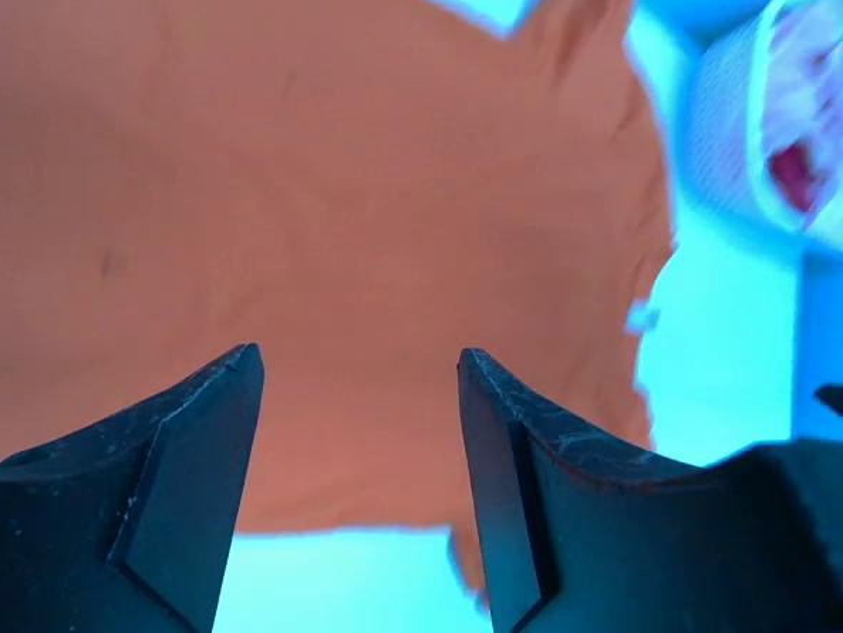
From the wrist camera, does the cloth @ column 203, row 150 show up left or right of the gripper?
Easy: left.
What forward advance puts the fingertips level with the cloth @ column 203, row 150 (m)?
Something like 0.228 meters.
